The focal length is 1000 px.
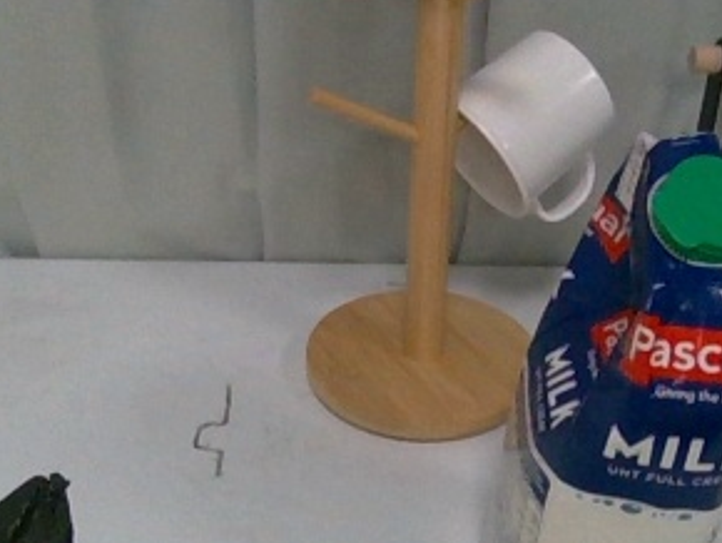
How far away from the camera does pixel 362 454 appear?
491 mm

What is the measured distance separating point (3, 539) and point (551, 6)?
1.595ft

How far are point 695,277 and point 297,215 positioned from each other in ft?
1.19

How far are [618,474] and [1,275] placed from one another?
45.6 cm

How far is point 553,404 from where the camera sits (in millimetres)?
332

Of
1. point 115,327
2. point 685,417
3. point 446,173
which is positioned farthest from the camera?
point 115,327

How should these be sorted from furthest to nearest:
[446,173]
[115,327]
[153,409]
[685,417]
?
[115,327], [153,409], [446,173], [685,417]

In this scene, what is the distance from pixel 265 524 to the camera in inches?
17.67

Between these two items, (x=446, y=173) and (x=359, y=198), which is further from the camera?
(x=359, y=198)

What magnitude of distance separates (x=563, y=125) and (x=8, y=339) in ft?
1.09

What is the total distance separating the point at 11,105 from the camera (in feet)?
1.84

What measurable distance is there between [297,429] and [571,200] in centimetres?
18.6

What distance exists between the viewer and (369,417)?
0.50 meters

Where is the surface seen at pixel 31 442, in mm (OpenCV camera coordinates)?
(-164, 85, 496)

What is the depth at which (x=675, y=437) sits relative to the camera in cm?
28.8

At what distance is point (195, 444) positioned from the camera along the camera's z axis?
1.625ft

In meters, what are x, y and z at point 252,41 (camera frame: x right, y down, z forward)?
(-0.059, -0.126, 0.545)

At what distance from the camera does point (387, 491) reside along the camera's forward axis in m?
0.47

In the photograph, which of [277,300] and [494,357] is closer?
[494,357]

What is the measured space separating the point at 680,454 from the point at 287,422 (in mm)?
258

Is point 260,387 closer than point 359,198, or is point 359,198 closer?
point 260,387

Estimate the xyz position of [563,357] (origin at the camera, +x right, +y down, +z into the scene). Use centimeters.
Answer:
(7.1, 3.0, 34.6)

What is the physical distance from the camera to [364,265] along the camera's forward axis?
2.128ft
